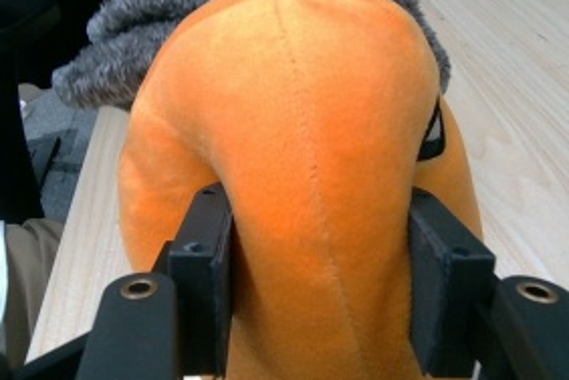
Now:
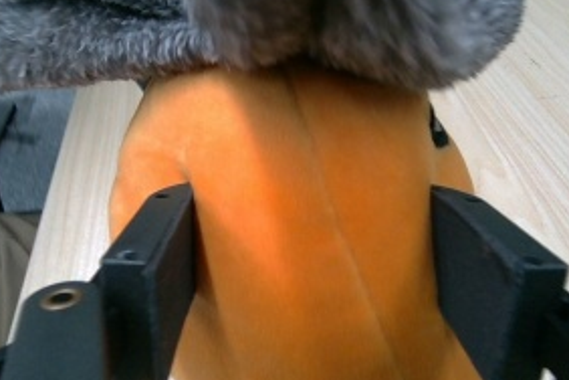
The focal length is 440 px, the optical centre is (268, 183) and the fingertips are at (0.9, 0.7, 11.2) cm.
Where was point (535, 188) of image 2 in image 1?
[541, 150]
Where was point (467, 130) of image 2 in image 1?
[471, 103]
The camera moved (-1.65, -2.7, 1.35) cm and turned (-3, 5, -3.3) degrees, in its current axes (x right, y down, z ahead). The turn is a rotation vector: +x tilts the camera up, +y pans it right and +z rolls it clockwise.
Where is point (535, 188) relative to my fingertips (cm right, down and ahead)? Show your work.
Same point in image 1: (541, 150)
Lens distortion: small
Without the rotation = (541, 150) rotated by (3, -5, 3.3) degrees = (493, 143)
Shift in y = 143 - 188 = -45 px
Pixels from centre = 143 - 183 = -40 px
Depth = (focal length × move down - pixels from centre × move ahead) / shift = (440 × (-2.7) - (-40) × 1.35) / (-45) = (-1188 - (-54)) / (-45) = -1134 / (-45) = 25.2 cm
Right of the camera = (x - centre x) × depth / focal length = (535 - 268) × 25.2 / 440 = 15.3 cm
Down from the camera = (y - centre y) × depth / focal length = (188 - 183) × 25.2 / 440 = 0.3 cm
From the fingertips = (right, down, depth) - fingertips = (15.3, 0.3, 25.2) - (0.9, 0.7, 11.2) = (14.4, -0.4, 14.0) cm
Would the fingertips close on that exact spot? no
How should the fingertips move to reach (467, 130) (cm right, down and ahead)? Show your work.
Same point in image 1: (471, 103)
Lens distortion: small
Without the rotation = (471, 103) rotated by (3, -5, 3.3) degrees = (433, 93)
Shift in y = 93 - 130 = -37 px
Pixels from centre = 93 - 183 = -90 px
Depth = (focal length × move down - pixels from centre × move ahead) / shift = (440 × (-2.7) - (-90) × 1.35) / (-37) = (-1188 - (-121.5)) / (-37) = -1066.5 / (-37) = 28.8 cm
Right of the camera = (x - centre x) × depth / focal length = (467 - 268) × 28.8 / 440 = 13.0 cm
Down from the camera = (y - centre y) × depth / focal length = (130 - 183) × 28.8 / 440 = -3.5 cm
From the fingertips = (right, down, depth) - fingertips = (13.0, -3.5, 28.8) - (0.9, 0.7, 11.2) = (12.1, -4.2, 17.6) cm
Would the fingertips close on that exact spot? no
